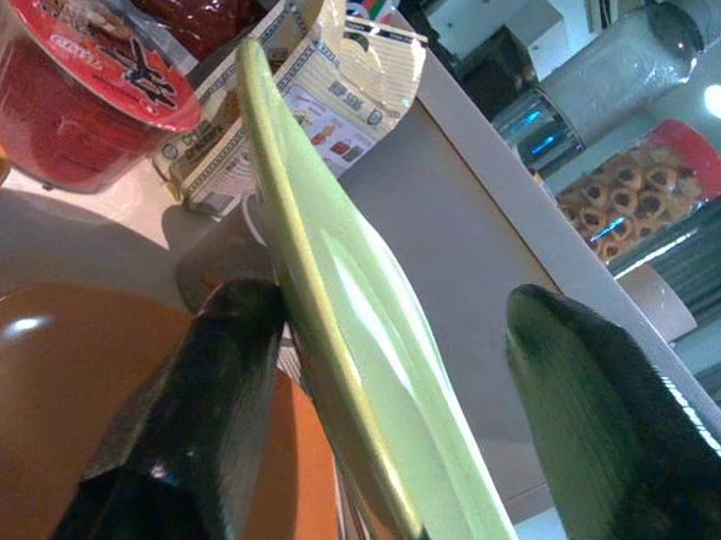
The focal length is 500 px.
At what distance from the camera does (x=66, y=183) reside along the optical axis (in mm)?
316

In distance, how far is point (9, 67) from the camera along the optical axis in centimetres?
27.4

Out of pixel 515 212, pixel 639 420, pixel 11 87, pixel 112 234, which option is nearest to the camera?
pixel 639 420

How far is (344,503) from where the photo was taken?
330 mm

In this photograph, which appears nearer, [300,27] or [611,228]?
[300,27]

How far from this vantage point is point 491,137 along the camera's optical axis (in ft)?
1.434

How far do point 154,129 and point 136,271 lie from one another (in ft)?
0.319

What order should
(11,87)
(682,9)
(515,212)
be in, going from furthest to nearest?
(682,9)
(515,212)
(11,87)

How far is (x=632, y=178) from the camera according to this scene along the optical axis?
1.720 feet

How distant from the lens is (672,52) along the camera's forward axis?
0.505 m

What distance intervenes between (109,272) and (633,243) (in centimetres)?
51.0

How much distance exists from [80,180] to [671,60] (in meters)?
0.563

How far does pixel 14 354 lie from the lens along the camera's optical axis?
0.722ft

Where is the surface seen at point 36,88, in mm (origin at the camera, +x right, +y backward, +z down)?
(-184, -274, -103)

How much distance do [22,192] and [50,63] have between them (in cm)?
8.0

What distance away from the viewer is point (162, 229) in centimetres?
38.5

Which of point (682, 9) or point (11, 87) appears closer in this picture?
point (11, 87)

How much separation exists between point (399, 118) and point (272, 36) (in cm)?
14.7

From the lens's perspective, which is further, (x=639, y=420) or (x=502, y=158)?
(x=502, y=158)

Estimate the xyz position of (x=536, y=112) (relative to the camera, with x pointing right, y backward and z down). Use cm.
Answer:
(19.3, -53.8, -17.3)

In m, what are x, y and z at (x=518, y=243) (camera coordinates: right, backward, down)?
(0.138, -0.433, -0.024)

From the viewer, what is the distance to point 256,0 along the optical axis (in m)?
0.418

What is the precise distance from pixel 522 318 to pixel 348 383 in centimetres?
4.4
